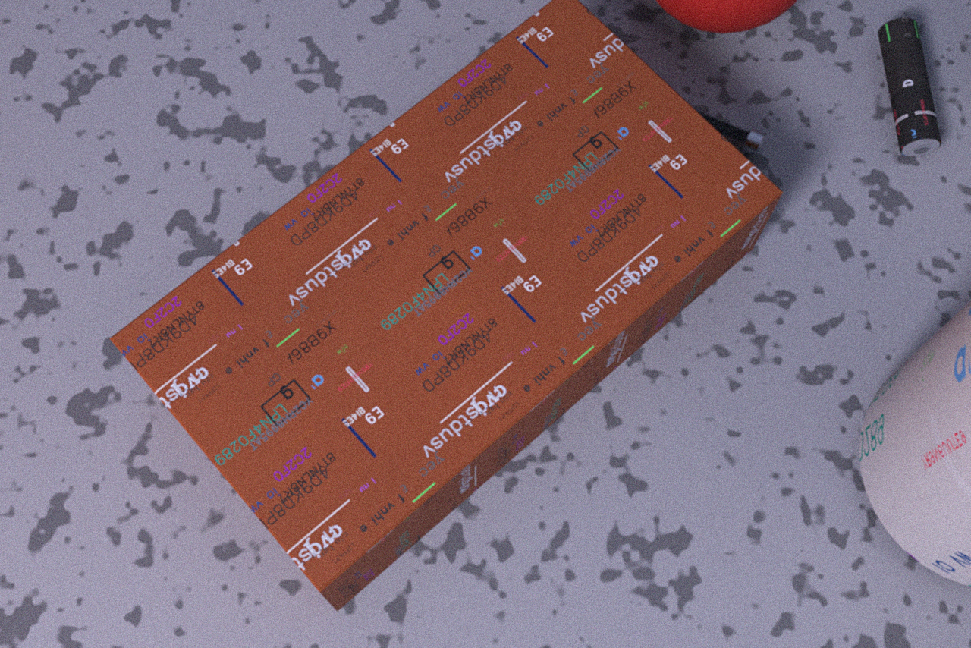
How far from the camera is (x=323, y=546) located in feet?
1.13

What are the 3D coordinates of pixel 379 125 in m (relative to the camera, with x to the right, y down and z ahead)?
(-0.039, -0.073, 0.445)

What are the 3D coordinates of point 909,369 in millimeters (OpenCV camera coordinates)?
(127, 14, 365)

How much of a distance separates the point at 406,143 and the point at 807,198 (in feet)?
0.49

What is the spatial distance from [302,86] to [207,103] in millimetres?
35

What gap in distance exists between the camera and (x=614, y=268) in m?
0.38

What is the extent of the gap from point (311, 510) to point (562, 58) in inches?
6.60

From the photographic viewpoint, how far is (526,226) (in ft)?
1.25

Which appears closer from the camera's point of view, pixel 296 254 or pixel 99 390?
pixel 296 254

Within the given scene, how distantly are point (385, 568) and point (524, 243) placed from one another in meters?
0.11

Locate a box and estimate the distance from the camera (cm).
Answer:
[448, 292], 37.2 cm

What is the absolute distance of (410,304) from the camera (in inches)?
14.59

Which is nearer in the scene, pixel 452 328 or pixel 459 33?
pixel 452 328

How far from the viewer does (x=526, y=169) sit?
386 millimetres

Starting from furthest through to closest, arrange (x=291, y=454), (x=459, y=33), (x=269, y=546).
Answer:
(x=459, y=33), (x=269, y=546), (x=291, y=454)

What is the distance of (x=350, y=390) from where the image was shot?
0.36 m

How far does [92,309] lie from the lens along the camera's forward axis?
420mm

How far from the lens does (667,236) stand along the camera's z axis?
0.38 m
